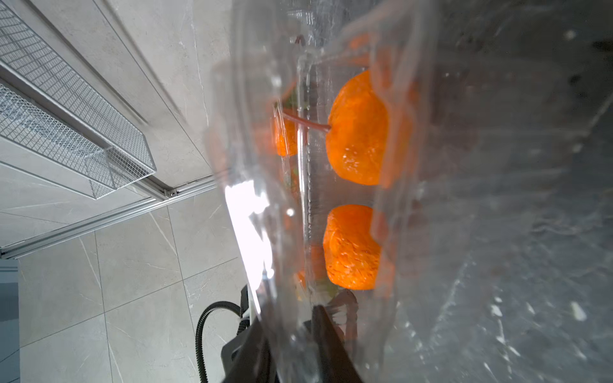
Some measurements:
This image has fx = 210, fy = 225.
The camera sees the spot at pixel (513, 138) at a depth of 84 mm.
From the viewpoint of this photo, the spot at pixel (487, 80) is 86 mm away.
In camera coordinates, the spot at pixel (100, 249) has a depth of 752 mm.
The range from the camera to the spot at pixel (166, 254) is 754 mm.
Between the spot at pixel (536, 201) and the spot at pixel (519, 318), the one closer to the camera is the spot at pixel (536, 201).
The spot at pixel (168, 359) lies at roughly 671 mm from the camera.
The vector from the spot at pixel (487, 80) to the spot at pixel (168, 359) has a length of 921 mm.
